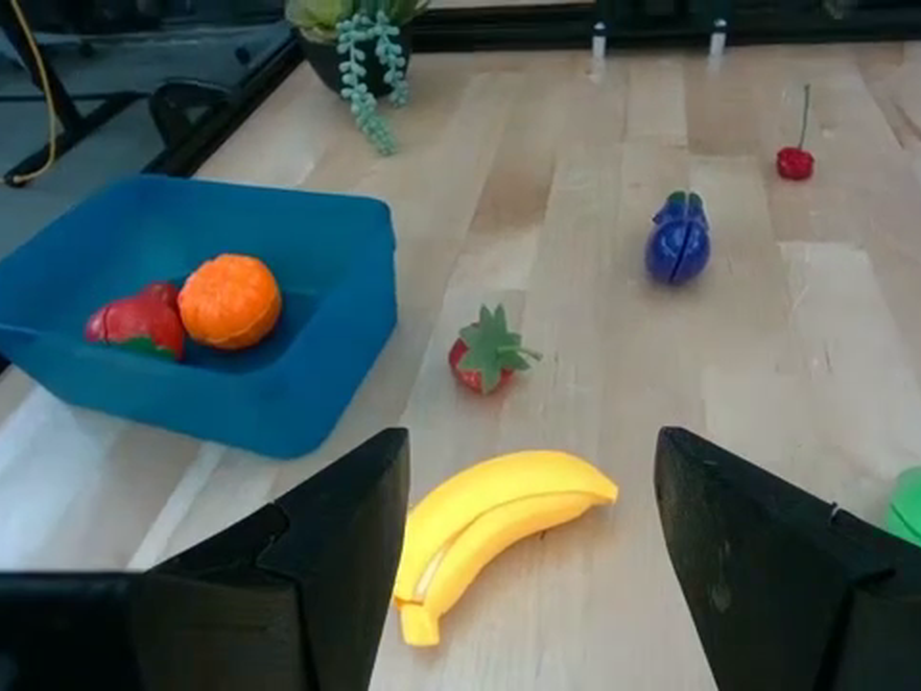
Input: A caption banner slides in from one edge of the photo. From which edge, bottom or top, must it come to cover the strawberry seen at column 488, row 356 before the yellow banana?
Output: top
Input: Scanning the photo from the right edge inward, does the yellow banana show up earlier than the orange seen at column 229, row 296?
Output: yes
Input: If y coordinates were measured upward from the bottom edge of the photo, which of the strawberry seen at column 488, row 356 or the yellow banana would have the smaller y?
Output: the yellow banana
